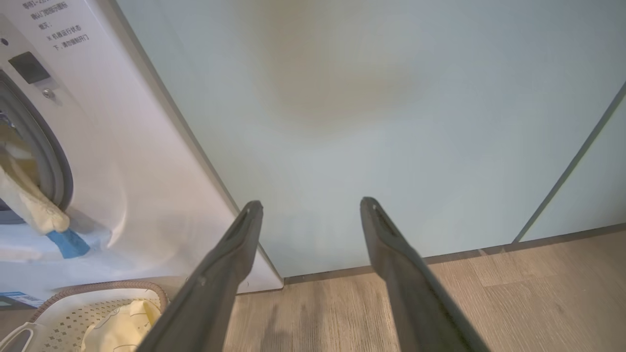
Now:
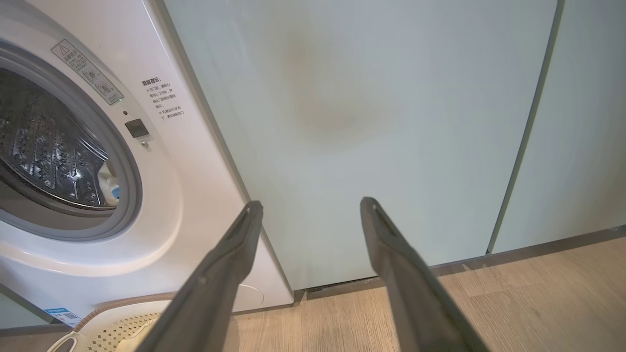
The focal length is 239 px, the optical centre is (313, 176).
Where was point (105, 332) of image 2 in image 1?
[69, 319]
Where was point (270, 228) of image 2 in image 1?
hidden
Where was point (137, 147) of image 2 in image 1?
[40, 98]
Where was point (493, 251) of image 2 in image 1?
[522, 239]
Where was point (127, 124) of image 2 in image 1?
[13, 61]
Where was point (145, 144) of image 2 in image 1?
[50, 95]
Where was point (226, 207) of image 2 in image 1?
[186, 187]
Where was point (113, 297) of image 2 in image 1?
[71, 282]
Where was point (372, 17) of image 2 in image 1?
out of view
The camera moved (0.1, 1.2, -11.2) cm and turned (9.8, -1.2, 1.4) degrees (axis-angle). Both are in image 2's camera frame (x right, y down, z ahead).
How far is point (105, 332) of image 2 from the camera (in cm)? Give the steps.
Same point in image 1: (69, 319)
Lens distortion: too large to triangulate
Depth by eye ≈ 50.2 cm
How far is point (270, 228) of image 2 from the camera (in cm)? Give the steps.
Same point in image 1: hidden, so can't triangulate
Depth by eye ≈ 40.1 cm
